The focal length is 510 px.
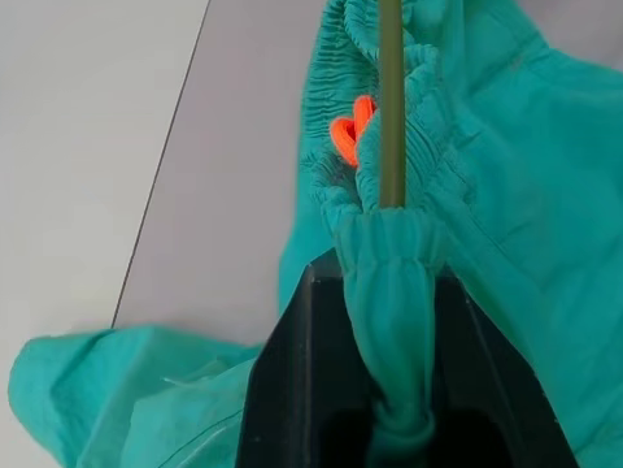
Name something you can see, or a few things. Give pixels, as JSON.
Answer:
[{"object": "small orange tag", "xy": [352, 134]}]

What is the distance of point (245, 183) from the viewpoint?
0.313 meters

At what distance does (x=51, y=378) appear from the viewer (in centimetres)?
27.0

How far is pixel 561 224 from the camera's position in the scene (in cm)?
24.5

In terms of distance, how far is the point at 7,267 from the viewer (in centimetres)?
34.2

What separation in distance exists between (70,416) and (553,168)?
0.912ft

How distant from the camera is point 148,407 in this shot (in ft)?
0.727

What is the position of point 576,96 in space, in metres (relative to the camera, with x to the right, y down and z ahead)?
(0.139, -0.072, 0.265)

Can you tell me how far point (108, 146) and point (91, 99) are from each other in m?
0.054

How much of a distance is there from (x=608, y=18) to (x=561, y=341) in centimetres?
19.8

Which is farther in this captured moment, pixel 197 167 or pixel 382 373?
pixel 197 167

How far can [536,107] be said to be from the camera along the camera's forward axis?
0.889 feet

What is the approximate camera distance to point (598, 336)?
22.0 centimetres

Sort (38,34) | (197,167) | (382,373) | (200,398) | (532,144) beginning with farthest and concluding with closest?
(38,34)
(197,167)
(532,144)
(200,398)
(382,373)

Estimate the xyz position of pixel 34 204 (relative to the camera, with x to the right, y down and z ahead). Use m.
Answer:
(-0.194, -0.020, 0.360)

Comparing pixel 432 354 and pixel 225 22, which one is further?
pixel 225 22

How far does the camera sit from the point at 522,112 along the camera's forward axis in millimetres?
272

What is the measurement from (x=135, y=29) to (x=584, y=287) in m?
0.374
